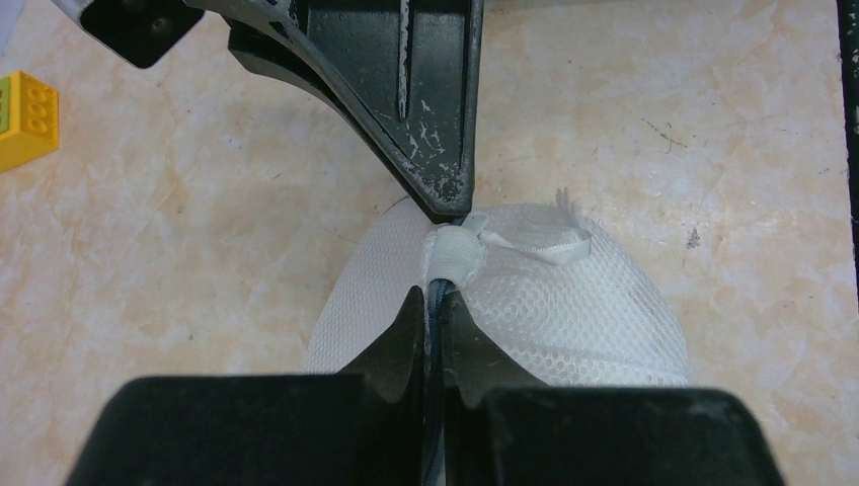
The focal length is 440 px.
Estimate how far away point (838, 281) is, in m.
0.23
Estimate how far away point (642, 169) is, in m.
0.27
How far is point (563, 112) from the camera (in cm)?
29.0
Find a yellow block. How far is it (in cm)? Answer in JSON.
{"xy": [30, 100], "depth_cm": 37.5}
